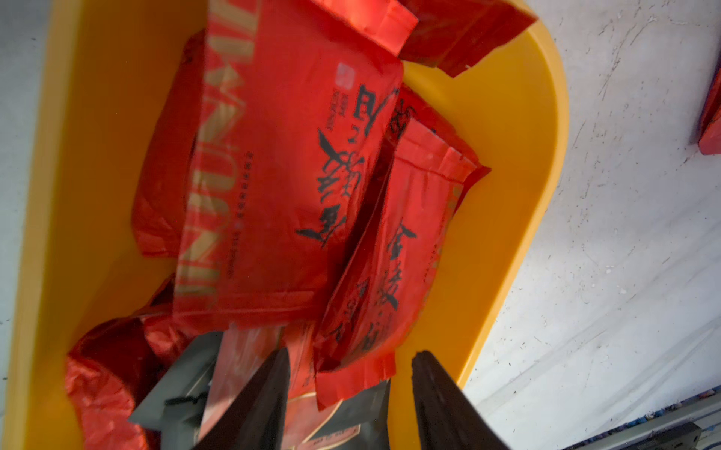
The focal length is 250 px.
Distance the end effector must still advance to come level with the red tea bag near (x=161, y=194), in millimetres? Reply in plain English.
That'd be 23 millimeters.
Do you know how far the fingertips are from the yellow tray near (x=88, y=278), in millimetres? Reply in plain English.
About 95 millimeters straight-line.
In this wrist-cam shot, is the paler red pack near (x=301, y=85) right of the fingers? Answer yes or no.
No.
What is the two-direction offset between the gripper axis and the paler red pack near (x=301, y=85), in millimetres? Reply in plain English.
Shift 14 millimeters left and 88 millimeters up.
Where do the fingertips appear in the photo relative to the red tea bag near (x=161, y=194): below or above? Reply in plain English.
In the photo, the fingertips are below the red tea bag near (x=161, y=194).
